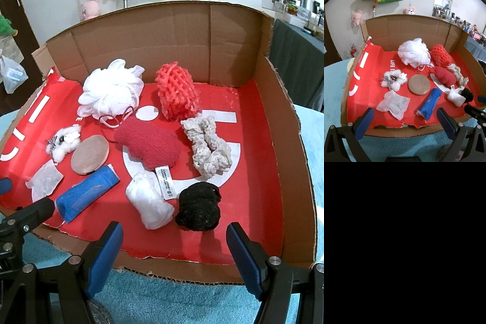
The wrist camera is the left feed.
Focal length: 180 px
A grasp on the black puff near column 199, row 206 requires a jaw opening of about 3.6 centimeters.
